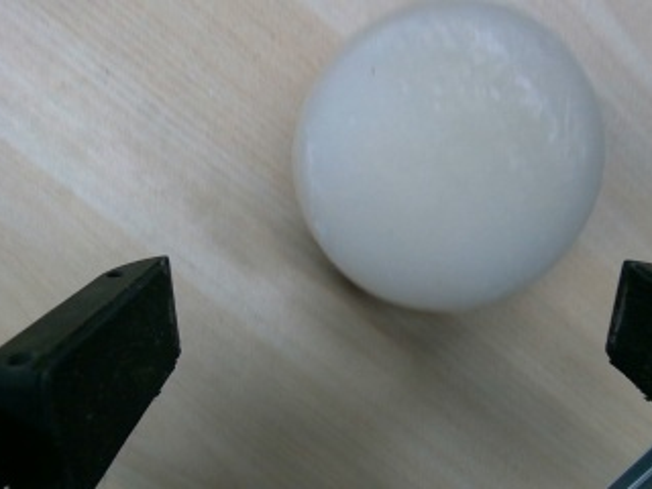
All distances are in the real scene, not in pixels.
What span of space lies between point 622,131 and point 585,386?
73 millimetres

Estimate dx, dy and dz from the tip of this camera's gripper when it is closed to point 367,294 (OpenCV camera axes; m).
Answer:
(-0.003, 0.008, 0.017)

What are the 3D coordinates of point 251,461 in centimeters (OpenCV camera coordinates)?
(-2.3, 6.8, 13.9)

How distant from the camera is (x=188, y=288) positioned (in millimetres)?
134

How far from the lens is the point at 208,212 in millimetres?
130

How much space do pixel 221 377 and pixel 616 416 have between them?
0.389 feet

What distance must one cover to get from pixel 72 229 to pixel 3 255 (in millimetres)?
24

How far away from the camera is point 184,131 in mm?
128

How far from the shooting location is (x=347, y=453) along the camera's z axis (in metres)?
0.136

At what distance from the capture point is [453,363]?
129 mm

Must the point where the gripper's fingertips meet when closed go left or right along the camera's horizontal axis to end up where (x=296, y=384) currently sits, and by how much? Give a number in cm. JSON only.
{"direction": "left", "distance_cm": 2.4}

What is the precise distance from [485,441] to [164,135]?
0.131 meters

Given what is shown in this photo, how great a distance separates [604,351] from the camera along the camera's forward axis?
0.406ft

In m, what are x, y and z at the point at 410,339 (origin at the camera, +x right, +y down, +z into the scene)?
(0.025, 0.028, 0.129)

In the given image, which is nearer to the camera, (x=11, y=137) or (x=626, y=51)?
(x=626, y=51)

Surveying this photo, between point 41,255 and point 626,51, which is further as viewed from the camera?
point 41,255

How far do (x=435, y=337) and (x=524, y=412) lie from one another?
0.036 meters

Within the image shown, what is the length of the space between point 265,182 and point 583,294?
0.096 m

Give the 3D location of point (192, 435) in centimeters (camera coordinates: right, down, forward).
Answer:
(-4.1, 5.9, 14.0)

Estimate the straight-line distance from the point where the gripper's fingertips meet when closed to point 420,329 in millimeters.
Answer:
28

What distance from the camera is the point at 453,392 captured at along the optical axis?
130mm

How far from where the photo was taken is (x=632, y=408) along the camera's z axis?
12.5 cm

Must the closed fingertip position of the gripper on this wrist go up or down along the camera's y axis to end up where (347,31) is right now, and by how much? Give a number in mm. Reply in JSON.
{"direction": "up", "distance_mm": 64}

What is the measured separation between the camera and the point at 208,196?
0.426ft
